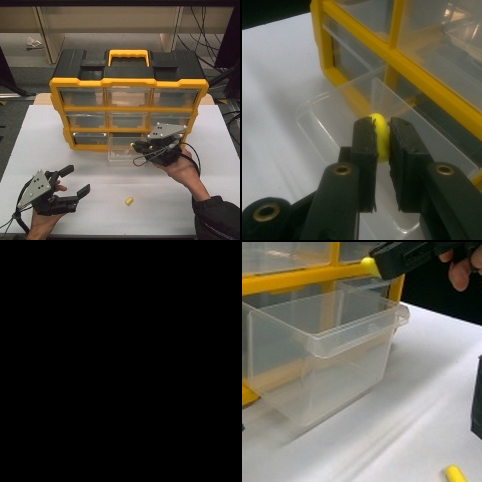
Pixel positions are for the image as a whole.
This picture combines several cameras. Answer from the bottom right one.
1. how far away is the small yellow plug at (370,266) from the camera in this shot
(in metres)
0.239 m
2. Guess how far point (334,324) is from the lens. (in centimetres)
32.8 cm
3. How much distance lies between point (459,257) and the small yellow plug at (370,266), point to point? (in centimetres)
8.0 cm
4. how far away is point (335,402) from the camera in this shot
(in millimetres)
282 mm
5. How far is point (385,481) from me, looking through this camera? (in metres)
0.243 m
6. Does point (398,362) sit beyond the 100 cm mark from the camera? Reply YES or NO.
NO
